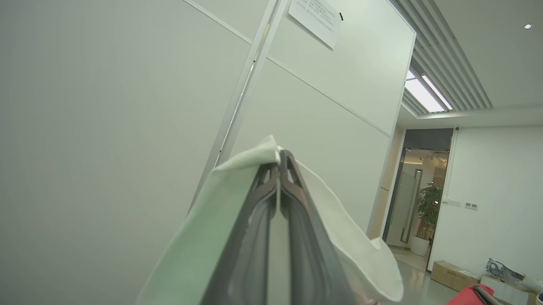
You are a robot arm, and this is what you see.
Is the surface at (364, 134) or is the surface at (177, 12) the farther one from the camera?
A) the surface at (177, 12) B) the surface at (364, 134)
B) the surface at (364, 134)
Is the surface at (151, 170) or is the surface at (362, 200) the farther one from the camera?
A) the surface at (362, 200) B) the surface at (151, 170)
A) the surface at (362, 200)
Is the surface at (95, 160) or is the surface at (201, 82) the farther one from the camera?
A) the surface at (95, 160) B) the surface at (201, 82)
B) the surface at (201, 82)
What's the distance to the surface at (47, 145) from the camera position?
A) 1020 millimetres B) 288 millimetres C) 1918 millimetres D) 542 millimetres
D) 542 millimetres
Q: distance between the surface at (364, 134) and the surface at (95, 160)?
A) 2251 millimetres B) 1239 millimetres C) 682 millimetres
B) 1239 millimetres
